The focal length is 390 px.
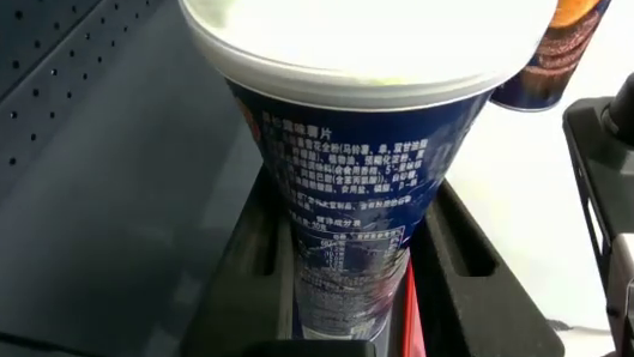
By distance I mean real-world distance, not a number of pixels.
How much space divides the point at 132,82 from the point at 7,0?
11.2cm

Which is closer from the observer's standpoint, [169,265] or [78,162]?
[169,265]

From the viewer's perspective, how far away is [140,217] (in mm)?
287

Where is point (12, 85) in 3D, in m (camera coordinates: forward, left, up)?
(0.300, 0.232, 0.071)

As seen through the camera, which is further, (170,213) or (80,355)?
(170,213)

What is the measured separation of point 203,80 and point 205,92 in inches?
0.76

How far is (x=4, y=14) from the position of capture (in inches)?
11.33

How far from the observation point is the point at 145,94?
371mm

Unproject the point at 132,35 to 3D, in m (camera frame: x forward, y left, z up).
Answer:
(0.431, 0.202, 0.157)

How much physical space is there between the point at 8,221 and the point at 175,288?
14.2 centimetres

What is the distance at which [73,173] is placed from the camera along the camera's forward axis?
314 mm

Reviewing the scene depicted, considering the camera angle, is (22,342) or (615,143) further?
(615,143)

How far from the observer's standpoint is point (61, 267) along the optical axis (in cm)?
26.4

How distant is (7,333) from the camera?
24.0cm

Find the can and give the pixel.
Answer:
(368, 191)

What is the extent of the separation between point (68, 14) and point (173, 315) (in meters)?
0.281

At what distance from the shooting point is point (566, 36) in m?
0.263

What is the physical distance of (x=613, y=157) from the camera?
543 mm
